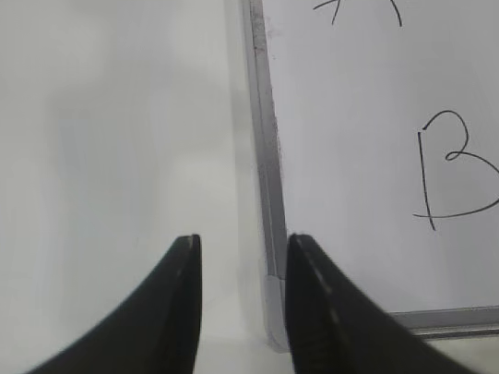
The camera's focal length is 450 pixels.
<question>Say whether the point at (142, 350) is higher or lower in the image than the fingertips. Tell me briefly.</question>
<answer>The point at (142, 350) is lower in the image.</answer>
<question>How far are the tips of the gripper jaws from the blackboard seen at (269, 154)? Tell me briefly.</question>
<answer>11 in, roughly.</answer>
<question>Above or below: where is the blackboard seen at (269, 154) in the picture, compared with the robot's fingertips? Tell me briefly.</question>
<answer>In the picture, the blackboard seen at (269, 154) is above the robot's fingertips.</answer>
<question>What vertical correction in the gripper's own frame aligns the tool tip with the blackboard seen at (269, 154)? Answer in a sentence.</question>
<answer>Shift 3 in down.</answer>
